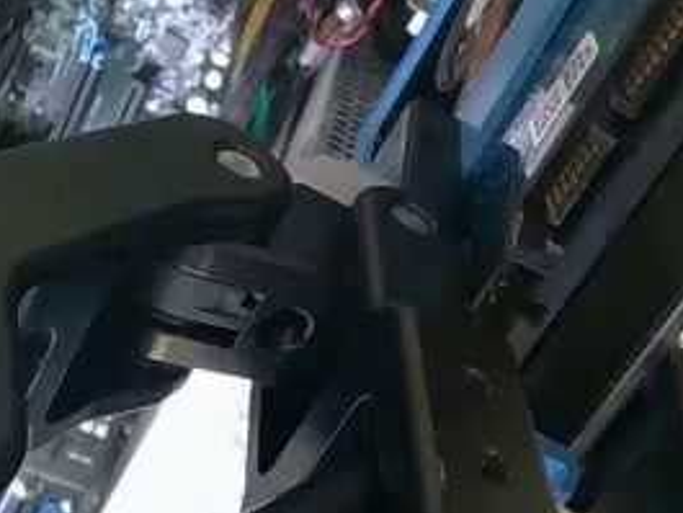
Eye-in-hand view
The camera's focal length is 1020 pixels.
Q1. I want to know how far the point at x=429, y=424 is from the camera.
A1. Estimated at 8.2 cm.

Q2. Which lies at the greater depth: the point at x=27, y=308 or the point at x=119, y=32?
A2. The point at x=119, y=32, I'd say.

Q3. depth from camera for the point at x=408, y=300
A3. I'd estimate 9.7 cm.

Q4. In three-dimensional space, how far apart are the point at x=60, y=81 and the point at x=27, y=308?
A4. Approximately 38.7 cm.

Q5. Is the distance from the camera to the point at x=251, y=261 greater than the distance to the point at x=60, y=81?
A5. no

